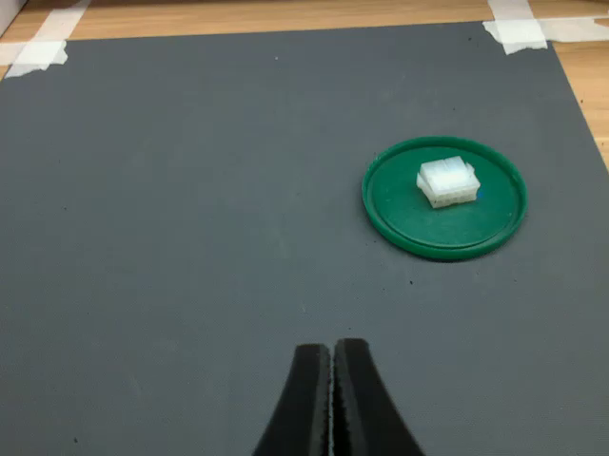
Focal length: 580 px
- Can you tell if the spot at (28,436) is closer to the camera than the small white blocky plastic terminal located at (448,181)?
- yes
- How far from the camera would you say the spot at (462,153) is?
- 33.3 centimeters
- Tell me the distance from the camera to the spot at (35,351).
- 27.5 centimeters
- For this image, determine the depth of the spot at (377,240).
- 30.0 centimeters
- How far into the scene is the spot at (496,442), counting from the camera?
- 22.9 centimeters
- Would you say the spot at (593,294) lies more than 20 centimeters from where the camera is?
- yes
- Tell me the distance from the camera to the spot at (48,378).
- 26.5 centimeters
